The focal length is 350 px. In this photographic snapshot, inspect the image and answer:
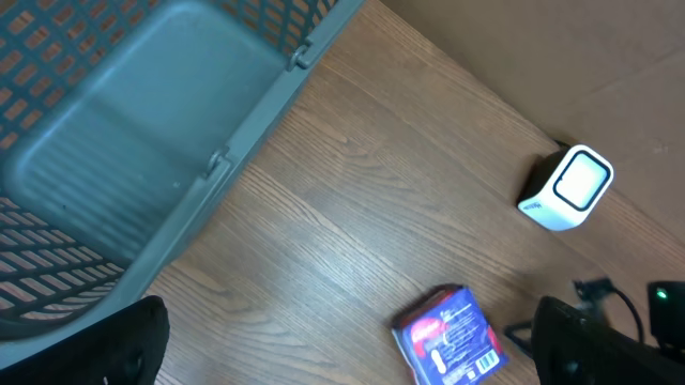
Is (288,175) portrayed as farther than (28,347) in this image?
Yes

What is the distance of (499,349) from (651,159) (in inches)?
16.20

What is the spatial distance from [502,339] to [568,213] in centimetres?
22.9

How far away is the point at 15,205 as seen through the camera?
411 mm

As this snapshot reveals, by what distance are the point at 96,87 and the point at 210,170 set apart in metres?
0.366

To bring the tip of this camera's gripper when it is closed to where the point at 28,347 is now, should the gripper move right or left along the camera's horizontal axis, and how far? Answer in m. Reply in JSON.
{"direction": "left", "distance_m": 0.169}

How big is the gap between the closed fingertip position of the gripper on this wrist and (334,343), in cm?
43.3

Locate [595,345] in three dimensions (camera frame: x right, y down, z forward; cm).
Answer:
(5.0, 3.0, 6.8)

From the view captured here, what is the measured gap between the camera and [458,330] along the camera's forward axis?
0.479 m

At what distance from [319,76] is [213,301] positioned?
37.4 cm

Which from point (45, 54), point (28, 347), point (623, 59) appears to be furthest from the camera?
point (623, 59)

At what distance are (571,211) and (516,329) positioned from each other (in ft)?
0.694

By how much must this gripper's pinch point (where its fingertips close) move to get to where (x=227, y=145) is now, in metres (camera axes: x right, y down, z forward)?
(-0.079, -0.066, 0.142)

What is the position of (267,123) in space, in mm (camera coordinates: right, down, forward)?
(-56, -51, 253)

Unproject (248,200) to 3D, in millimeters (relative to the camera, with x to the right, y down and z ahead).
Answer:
(-137, 9, 500)

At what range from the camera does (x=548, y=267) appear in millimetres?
598

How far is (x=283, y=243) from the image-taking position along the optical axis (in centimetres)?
50.0

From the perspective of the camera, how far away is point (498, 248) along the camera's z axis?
0.582 meters

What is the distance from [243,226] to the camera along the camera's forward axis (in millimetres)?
492

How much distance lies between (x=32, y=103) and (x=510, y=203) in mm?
698

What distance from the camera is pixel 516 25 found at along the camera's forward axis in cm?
53.0

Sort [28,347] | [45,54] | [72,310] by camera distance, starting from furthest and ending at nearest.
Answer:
[45,54]
[72,310]
[28,347]

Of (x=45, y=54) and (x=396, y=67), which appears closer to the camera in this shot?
(x=45, y=54)

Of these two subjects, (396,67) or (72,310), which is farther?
(396,67)

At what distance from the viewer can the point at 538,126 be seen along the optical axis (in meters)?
0.652

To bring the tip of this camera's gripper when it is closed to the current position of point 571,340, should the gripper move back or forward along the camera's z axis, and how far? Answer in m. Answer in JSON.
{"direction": "back", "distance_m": 0.023}

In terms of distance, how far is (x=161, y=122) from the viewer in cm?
48.1
